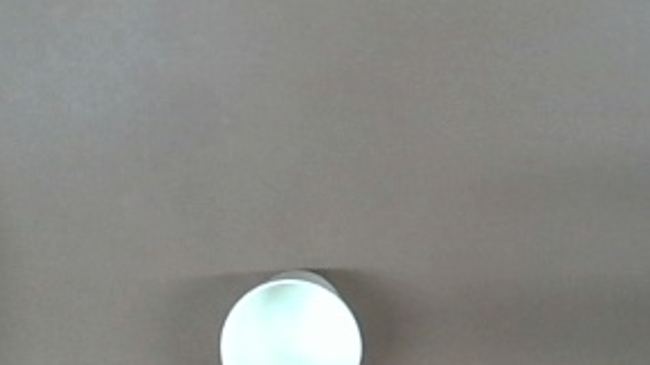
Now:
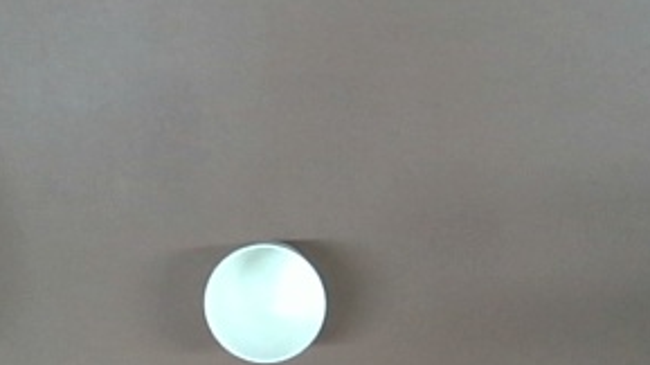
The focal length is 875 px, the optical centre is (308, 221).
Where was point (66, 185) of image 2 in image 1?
[66, 203]
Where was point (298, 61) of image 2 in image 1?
[331, 65]
